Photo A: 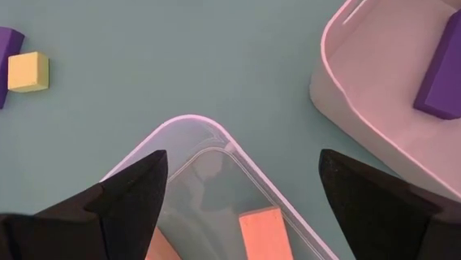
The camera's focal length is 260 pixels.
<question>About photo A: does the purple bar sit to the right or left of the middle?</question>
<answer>Left</answer>
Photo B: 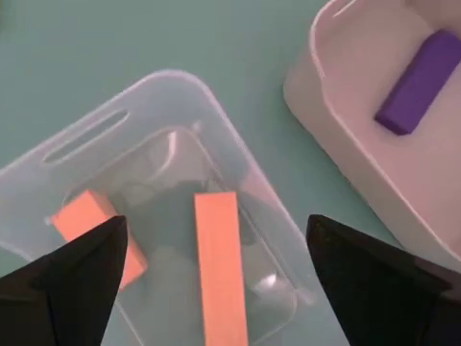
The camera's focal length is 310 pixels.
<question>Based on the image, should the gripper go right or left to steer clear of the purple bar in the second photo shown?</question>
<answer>Left</answer>
